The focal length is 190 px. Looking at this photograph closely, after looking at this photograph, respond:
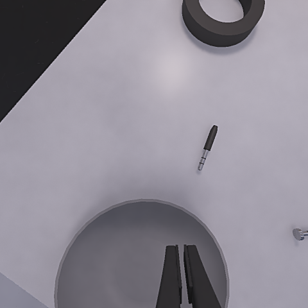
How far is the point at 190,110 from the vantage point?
0.261 meters

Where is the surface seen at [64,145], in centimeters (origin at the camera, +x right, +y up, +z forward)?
(-11.8, 1.2, 25.3)

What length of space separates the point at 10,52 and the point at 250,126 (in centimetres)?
59.2

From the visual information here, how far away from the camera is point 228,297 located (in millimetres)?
197

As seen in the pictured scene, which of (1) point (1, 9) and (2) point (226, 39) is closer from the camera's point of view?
(2) point (226, 39)

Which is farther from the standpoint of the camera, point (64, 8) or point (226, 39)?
point (64, 8)

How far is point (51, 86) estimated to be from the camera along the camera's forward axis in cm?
26.2

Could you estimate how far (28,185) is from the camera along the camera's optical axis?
9.73 inches

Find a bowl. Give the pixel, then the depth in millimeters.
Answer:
[134,257], 236 millimeters

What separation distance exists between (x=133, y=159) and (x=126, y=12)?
215mm

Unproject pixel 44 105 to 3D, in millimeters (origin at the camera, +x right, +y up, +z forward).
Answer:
(-146, 65, 259)

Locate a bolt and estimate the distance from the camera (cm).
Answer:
(301, 234), 23.1 cm

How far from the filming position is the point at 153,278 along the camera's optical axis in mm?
233

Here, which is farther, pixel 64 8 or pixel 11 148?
pixel 64 8

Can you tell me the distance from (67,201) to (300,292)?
32.7 cm

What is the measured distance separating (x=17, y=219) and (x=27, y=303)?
1.213 m

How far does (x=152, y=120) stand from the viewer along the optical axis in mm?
259

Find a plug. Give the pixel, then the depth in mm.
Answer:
[208,146], 246 mm

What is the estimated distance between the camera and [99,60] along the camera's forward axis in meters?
0.267

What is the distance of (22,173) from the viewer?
249mm
